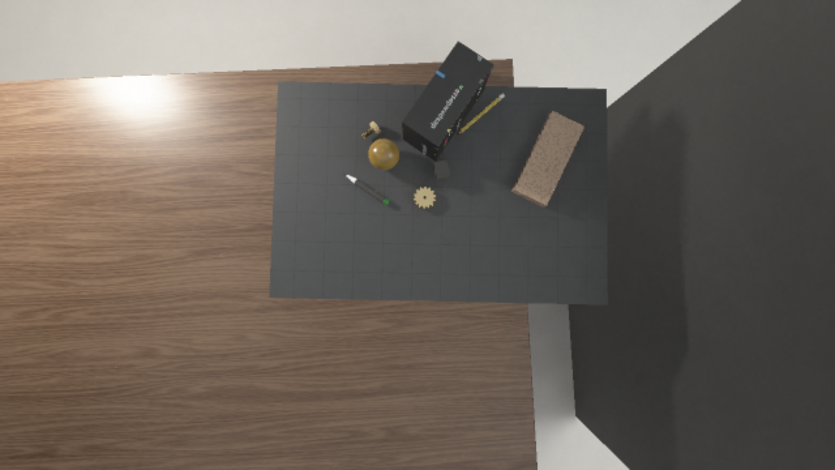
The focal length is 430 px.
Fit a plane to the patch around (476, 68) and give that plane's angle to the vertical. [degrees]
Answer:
90 degrees.
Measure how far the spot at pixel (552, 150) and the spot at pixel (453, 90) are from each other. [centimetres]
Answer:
22.1 cm.
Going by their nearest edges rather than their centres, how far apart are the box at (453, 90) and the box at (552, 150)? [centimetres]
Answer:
13.0 cm.
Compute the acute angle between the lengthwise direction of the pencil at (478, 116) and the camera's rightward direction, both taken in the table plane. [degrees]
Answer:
41 degrees.
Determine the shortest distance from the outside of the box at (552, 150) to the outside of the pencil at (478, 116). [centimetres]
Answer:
9.0 cm.
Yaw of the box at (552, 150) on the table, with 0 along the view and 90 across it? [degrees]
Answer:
24 degrees.
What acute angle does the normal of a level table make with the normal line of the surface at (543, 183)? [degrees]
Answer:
0 degrees.
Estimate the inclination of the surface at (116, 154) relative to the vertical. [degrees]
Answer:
90 degrees.
